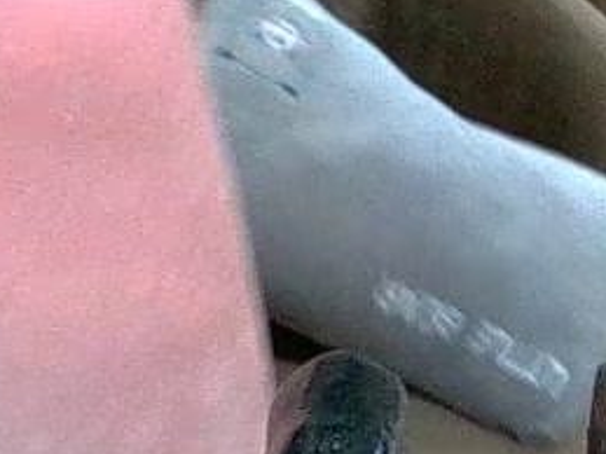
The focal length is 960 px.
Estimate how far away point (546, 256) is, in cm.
68.2
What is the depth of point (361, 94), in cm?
68.8
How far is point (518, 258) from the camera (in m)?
0.68
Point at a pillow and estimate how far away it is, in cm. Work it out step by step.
Position in the image: (427, 244)
Endpoints: (312, 336), (454, 113)
Apparent size = sqrt((454 - 312)**2 + (336 - 113)**2) = 264 px
Actual size ~ 19.8 cm
Depth = focal length * actual size / apparent size = 960 * 19.8 / 264 = 72.0 cm
